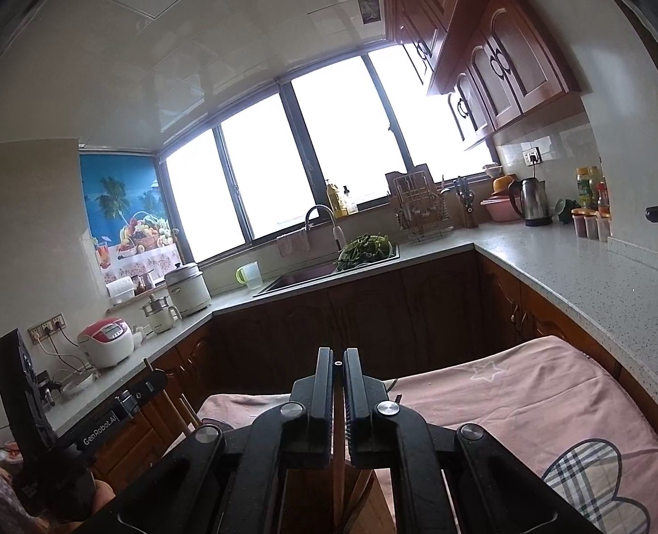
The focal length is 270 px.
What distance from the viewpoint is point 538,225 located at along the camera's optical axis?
97.5 cm

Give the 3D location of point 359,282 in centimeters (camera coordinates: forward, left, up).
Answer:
(124.0, -13.9, -7.1)

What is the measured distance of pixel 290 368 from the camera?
1.44 m

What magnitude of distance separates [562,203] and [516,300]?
0.60 m

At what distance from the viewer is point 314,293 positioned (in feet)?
4.26

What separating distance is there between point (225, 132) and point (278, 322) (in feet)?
5.49

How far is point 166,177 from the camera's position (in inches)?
84.57

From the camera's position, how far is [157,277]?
73.99 inches

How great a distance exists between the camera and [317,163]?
6.213ft

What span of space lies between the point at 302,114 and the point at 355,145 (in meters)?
0.48

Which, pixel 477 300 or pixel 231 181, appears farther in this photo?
pixel 231 181

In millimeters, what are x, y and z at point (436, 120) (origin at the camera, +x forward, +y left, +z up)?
(1635, -746, 1049)

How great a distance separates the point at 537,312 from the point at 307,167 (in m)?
1.74

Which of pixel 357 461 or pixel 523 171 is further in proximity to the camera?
pixel 523 171

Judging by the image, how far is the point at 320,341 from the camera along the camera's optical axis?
1359mm

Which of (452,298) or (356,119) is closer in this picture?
(452,298)

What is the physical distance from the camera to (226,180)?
6.757 ft
